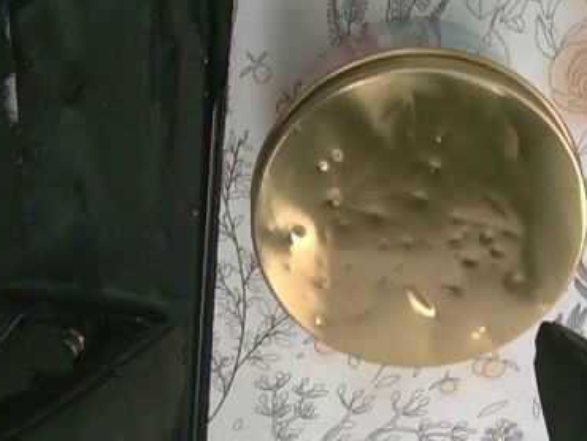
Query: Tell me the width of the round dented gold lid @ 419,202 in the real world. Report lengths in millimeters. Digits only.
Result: 79
